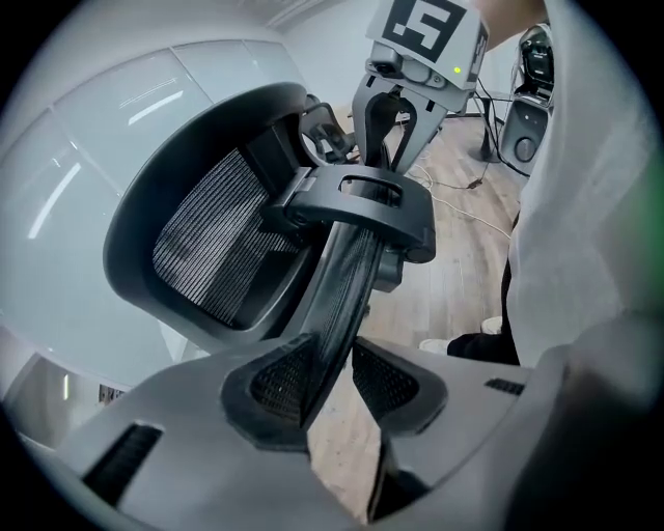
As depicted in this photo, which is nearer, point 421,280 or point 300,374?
point 300,374

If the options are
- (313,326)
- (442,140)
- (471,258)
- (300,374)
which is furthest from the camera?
(442,140)

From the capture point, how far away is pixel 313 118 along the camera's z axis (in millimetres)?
1211

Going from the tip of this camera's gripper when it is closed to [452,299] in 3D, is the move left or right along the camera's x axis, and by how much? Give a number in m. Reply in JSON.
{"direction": "right", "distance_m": 0.652}

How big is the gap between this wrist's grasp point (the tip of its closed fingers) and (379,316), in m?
0.838

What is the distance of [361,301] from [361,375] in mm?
55

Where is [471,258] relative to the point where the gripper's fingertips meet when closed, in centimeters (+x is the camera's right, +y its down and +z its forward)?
(84.6, -8.2, 67.5)

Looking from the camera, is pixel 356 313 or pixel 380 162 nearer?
pixel 356 313

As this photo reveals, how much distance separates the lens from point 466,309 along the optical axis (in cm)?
67.2

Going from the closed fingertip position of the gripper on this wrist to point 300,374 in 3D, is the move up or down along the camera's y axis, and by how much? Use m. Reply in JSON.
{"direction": "down", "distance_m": 0.022}

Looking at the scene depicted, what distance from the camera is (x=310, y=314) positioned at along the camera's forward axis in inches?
4.63

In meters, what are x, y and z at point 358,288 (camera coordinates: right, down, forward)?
(0.019, 0.019, 0.116)

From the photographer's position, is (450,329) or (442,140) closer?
(450,329)

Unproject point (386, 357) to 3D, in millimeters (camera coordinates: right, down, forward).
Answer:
(30, 53, 78)

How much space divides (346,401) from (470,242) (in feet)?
4.118

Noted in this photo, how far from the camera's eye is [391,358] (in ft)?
0.246

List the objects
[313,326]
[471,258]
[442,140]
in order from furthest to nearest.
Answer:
[442,140], [471,258], [313,326]

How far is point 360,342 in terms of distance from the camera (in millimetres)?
102

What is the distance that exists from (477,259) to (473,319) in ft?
1.242

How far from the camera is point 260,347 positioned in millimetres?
80

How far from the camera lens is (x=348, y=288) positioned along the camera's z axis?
0.117 metres

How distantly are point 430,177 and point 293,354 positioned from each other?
5.914 ft

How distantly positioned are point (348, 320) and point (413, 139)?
7.31 inches

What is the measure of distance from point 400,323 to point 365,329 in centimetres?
20.4

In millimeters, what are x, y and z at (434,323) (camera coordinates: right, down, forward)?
(535, 318, 720)

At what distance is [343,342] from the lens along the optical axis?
0.343ft

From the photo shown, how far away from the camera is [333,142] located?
1420 millimetres
